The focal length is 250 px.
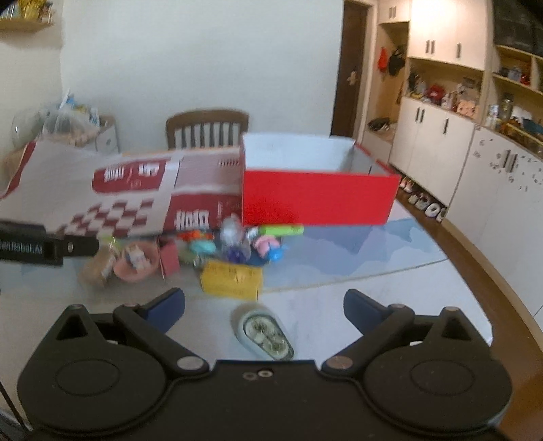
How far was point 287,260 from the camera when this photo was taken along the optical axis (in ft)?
1.24

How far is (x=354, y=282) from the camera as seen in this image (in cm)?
34.7

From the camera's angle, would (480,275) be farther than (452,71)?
No

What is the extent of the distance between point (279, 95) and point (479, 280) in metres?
1.89

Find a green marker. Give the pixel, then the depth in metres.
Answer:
(282, 231), 0.396 metres

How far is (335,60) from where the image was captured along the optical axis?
3.958 ft

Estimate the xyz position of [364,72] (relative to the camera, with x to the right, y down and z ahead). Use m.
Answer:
(1.262, -2.024, 2.582)

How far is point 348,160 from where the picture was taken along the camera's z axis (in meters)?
0.60

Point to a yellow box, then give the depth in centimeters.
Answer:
[231, 280], 29.9 centimeters

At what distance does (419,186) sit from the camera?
2.25 metres

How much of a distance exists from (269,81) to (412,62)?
1.91 metres

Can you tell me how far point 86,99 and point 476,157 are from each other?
2736mm

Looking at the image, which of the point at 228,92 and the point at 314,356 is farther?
the point at 228,92

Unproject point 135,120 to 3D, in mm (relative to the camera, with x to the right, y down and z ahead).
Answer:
(-740, -629, 1203)

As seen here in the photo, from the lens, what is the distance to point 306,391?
4.8 cm

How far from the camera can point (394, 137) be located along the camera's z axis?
7.981ft

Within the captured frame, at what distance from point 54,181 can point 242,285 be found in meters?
0.72

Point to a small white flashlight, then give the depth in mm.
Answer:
(265, 334), 258 mm

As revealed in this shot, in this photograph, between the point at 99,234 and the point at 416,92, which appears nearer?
the point at 99,234

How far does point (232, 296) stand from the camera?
309 millimetres
